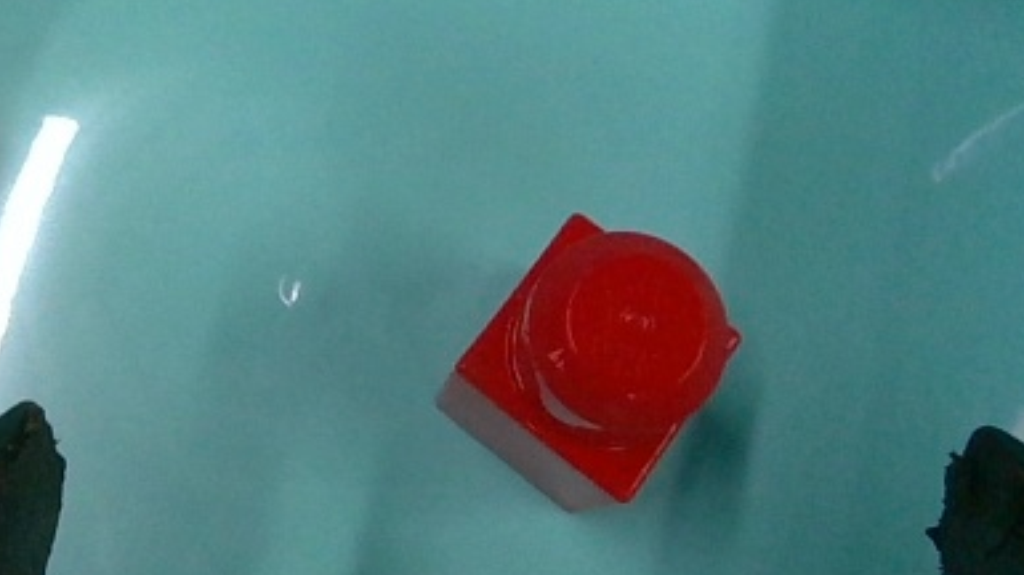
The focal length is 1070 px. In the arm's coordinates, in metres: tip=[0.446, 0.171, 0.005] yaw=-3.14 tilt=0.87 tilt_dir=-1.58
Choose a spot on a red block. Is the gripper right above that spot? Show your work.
Red block: pixel (594, 355)
Going straight down, the gripper lands at: (441, 531)
Error right in the image ≈ 0.015 m
Error up in the image ≈ 0.017 m
Image right, in the arm's axes = (cos(yaw), sin(yaw)) = (cos(-3.14), sin(-3.14)) = (-1.000, -0.002)
Image up, in the arm's axes = (-sin(yaw), cos(yaw)) = (0.002, -1.000)
Move = error right * image right + error up * image up = 0.015 * (-1.000, -0.002) + 0.017 * (0.002, -1.000) = (-0.015, -0.017) m
Goal = tip + move = (0.446, 0.171) + (-0.015, -0.017) = (0.431, 0.154) m
Length of the move = sqrt((-0.015)^2 + (-0.017)^2) = 0.023 m
Lined up (within 0.02 m)? 0.023 >= 0.02, so no
